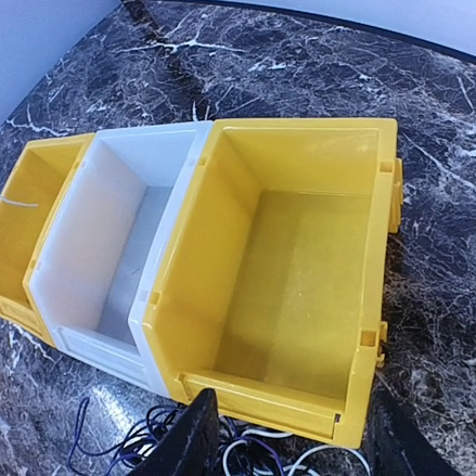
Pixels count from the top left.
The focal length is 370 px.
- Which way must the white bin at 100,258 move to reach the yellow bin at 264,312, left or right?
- Right.
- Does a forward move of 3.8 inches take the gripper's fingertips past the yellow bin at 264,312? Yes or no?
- No.
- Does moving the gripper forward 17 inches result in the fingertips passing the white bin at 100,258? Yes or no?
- Yes.
